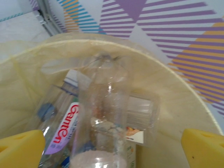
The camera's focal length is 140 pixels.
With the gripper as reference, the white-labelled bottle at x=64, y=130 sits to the left.
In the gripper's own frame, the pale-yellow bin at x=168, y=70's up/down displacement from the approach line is 2.0 cm up.
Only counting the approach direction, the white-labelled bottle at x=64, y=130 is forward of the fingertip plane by 5.0 cm.
